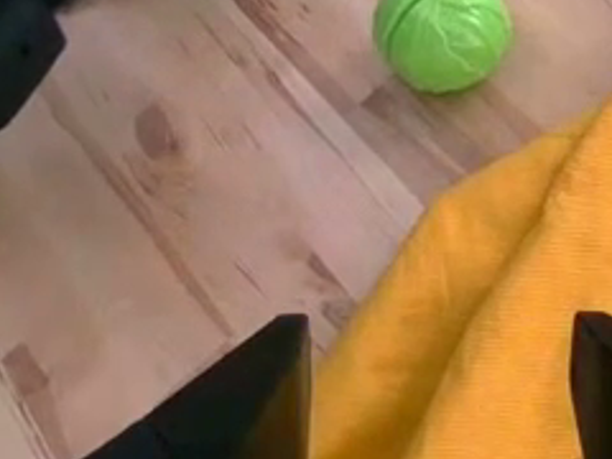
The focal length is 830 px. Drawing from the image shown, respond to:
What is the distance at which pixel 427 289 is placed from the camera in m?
0.287

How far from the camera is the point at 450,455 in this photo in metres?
0.254

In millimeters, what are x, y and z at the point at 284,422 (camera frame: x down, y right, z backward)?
(20, -2, -88)

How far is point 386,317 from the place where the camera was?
0.287 meters

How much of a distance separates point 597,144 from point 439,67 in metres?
0.065

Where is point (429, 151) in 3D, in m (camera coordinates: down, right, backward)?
(-0.031, 0.050, -0.326)

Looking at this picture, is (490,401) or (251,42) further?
(251,42)

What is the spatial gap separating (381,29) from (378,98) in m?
0.036

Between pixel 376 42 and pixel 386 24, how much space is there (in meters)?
0.011

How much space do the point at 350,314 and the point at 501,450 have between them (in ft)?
0.269

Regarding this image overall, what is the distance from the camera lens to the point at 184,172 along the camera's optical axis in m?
0.363

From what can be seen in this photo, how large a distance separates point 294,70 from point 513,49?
0.095 m

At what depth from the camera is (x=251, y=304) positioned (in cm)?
33.1

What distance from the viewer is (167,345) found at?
338mm

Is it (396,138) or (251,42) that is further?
(251,42)

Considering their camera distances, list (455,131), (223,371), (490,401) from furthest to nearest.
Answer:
(455,131) → (490,401) → (223,371)

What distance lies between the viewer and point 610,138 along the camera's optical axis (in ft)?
0.919

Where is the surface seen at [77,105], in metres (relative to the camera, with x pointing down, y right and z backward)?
(-0.058, -0.106, -0.395)

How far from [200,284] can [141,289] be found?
0.027 metres

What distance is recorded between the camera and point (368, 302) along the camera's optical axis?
0.961ft

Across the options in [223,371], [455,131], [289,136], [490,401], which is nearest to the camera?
[223,371]

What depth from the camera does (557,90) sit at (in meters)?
0.315

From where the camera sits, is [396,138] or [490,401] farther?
[396,138]
